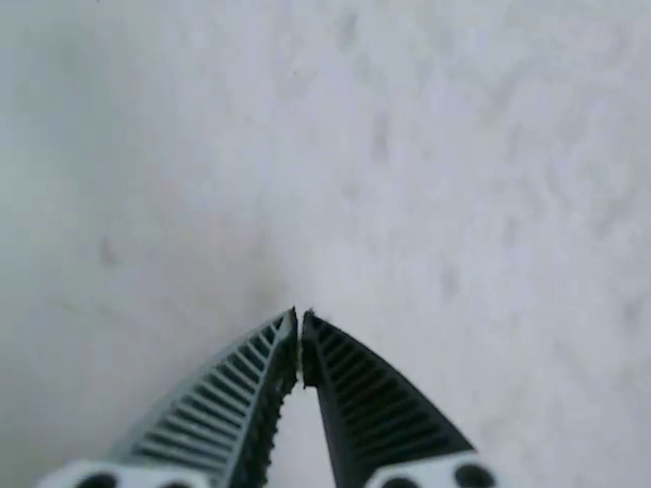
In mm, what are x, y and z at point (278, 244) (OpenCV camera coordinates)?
(-15, 0, 145)

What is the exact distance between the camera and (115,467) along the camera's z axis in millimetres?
76

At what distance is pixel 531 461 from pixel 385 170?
9.6 centimetres

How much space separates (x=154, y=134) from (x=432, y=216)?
9.3cm

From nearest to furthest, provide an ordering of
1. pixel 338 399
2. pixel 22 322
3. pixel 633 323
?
1. pixel 338 399
2. pixel 633 323
3. pixel 22 322

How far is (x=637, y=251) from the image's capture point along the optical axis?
0.437 ft

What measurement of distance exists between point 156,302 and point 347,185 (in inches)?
2.84

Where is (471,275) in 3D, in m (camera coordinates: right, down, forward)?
(0.043, 0.009, 0.138)

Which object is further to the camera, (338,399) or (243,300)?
(243,300)

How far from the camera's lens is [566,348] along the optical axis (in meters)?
0.134

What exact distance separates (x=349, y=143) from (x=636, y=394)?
11.0 centimetres

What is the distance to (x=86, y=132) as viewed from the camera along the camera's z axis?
0.155m

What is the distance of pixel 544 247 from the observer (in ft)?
0.446

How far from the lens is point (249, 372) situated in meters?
0.103

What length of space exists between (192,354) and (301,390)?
0.037 meters

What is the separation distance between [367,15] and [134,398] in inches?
5.60

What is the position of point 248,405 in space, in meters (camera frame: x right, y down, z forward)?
(-0.016, 0.033, 0.095)

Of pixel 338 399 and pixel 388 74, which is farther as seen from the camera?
pixel 388 74

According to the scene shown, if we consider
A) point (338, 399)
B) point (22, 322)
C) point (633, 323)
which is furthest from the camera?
point (22, 322)

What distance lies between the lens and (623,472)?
13.1cm

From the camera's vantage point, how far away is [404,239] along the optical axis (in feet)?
0.462

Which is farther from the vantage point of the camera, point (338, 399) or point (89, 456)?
point (89, 456)

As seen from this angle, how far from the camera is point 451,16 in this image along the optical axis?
0.464 ft
